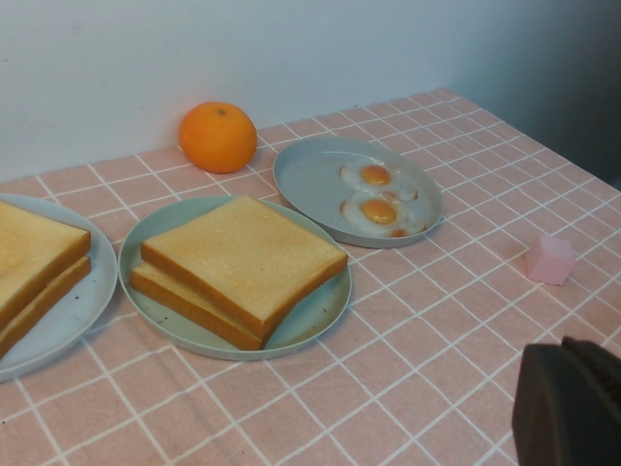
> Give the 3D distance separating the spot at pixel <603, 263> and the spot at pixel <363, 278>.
13.2 inches
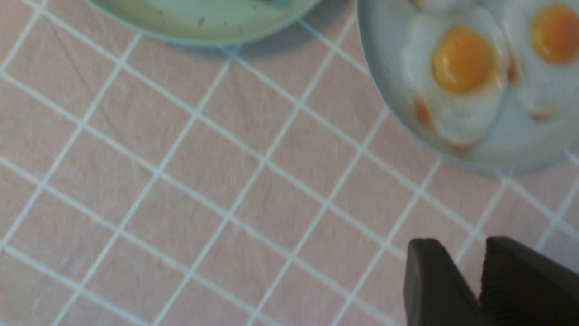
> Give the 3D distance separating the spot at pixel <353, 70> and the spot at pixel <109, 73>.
5.7 inches
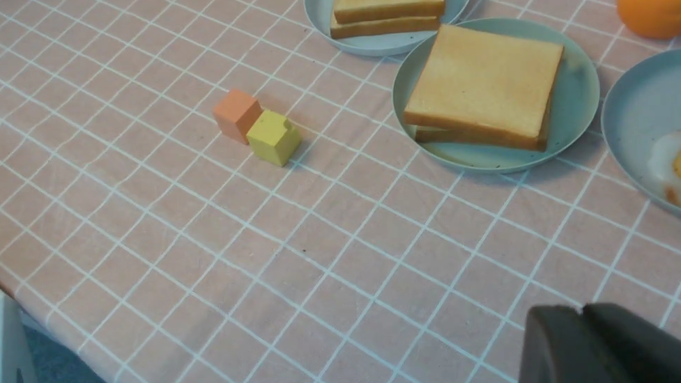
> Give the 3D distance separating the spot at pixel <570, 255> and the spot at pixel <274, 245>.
9.9 inches
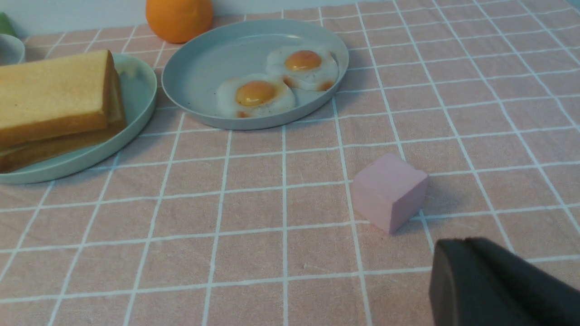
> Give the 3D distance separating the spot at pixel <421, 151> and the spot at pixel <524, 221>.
3.6 inches
